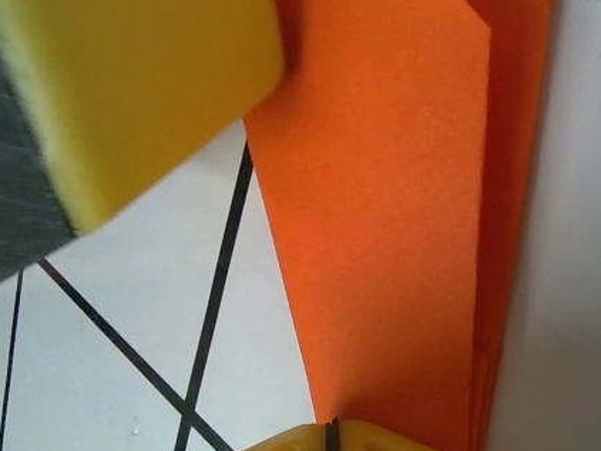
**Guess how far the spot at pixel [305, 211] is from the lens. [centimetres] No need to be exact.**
9 centimeters

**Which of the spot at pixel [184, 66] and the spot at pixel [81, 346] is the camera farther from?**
the spot at pixel [81, 346]

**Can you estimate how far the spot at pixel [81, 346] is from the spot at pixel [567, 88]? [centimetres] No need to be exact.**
15 centimeters

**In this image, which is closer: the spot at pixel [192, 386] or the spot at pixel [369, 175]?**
the spot at pixel [369, 175]

